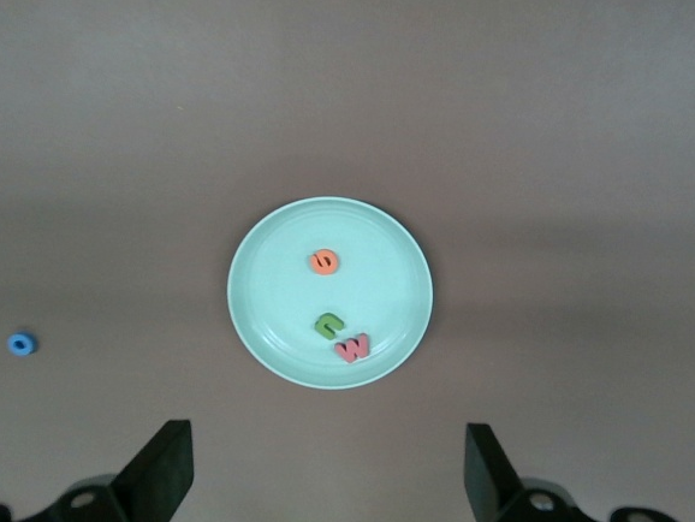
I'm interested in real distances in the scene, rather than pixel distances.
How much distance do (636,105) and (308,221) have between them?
12.55 inches

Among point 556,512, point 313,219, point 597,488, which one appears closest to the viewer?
point 556,512

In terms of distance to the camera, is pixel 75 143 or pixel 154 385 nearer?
pixel 75 143

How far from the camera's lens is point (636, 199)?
1.419ft

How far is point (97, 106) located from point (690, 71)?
538 mm

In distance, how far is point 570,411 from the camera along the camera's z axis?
499mm

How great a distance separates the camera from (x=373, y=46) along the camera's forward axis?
1.345 feet

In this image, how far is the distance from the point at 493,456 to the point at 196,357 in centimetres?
43.8

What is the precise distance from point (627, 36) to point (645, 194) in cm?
14.3

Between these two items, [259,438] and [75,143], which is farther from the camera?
[259,438]

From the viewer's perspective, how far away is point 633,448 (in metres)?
0.51

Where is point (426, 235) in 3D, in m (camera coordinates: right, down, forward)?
(0.077, -0.025, 0.454)

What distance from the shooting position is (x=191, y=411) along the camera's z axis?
0.53 m

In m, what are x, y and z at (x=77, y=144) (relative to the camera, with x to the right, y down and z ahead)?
(-0.257, -0.111, 0.450)

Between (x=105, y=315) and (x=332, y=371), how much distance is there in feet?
0.81

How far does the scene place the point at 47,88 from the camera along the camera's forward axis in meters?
0.44

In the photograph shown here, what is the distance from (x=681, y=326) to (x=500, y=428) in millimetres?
216

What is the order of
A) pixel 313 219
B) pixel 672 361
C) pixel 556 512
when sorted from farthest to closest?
pixel 672 361 > pixel 313 219 > pixel 556 512

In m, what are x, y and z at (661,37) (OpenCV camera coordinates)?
(0.274, -0.194, 0.394)

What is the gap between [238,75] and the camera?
1.389ft

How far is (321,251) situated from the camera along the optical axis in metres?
0.46

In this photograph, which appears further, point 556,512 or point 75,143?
point 75,143

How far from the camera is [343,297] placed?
1.545ft
